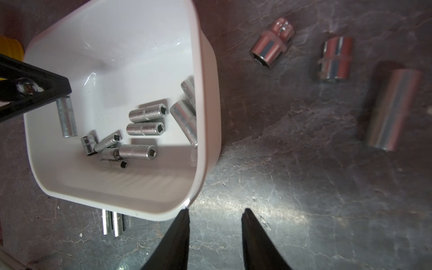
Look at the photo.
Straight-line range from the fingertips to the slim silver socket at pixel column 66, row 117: 183 millimetres.
